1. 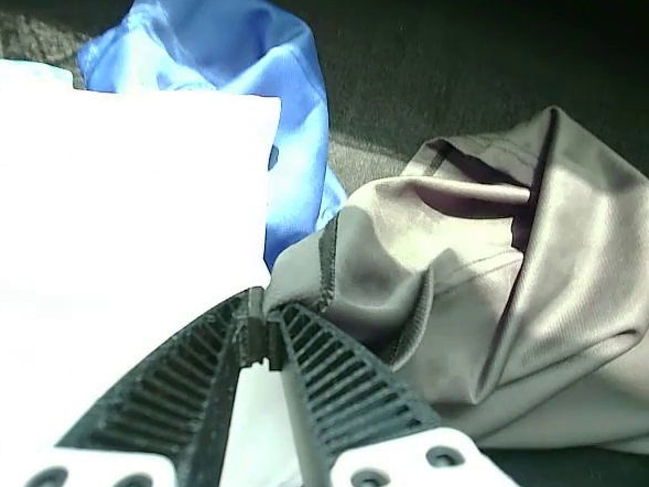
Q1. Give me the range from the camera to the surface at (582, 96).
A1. 0.311 meters

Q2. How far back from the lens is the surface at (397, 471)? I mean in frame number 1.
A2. 0.075 meters

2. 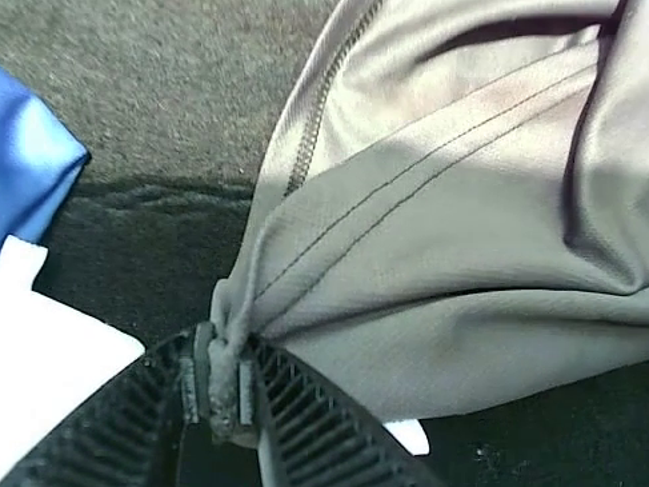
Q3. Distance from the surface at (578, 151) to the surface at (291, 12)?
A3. 0.107 meters

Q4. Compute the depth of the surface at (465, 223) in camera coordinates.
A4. 0.196 meters

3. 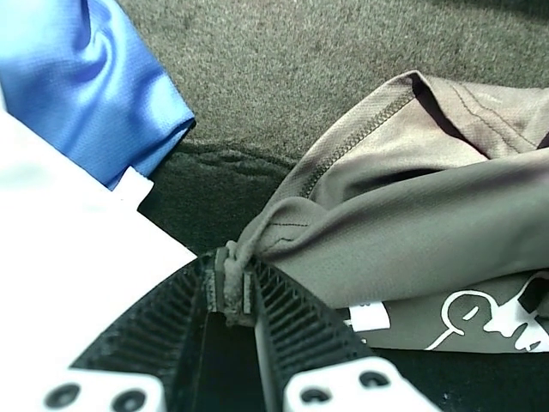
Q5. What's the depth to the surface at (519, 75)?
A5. 0.206 meters

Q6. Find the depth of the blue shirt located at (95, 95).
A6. 0.181 meters

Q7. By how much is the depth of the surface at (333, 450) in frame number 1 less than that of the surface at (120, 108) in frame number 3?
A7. 0.102 meters

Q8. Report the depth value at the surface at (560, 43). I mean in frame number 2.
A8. 0.215 meters

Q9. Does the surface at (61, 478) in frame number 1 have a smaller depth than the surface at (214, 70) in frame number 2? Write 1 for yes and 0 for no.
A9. 1

